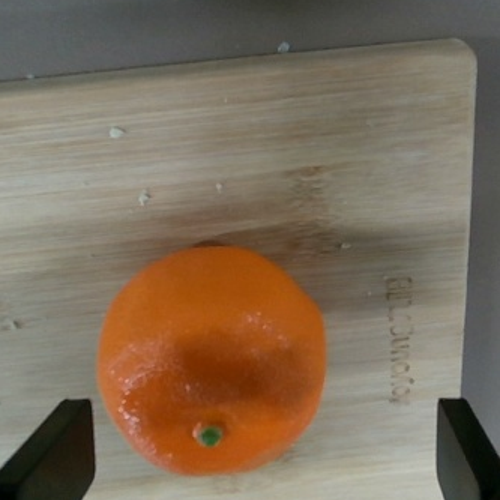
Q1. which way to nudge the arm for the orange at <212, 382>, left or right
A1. Left

